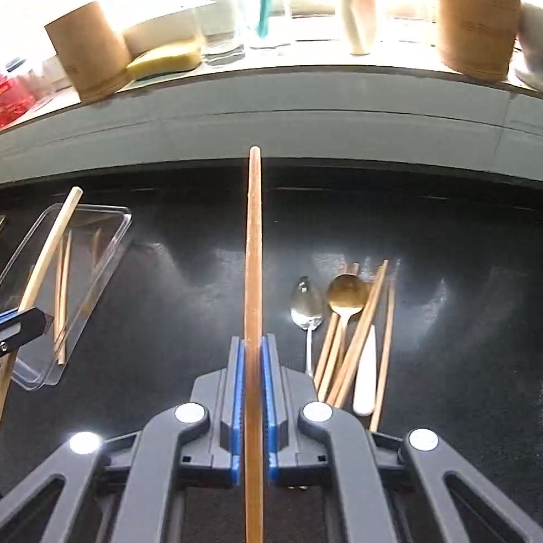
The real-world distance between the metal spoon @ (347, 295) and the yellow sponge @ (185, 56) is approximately 33.5 centimetres.
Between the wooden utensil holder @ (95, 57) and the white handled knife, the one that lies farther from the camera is the wooden utensil holder.
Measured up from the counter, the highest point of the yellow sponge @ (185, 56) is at 20.3 centimetres.
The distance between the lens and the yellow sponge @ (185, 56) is 35.1 centimetres.
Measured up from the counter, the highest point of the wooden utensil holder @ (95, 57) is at 29.4 centimetres.
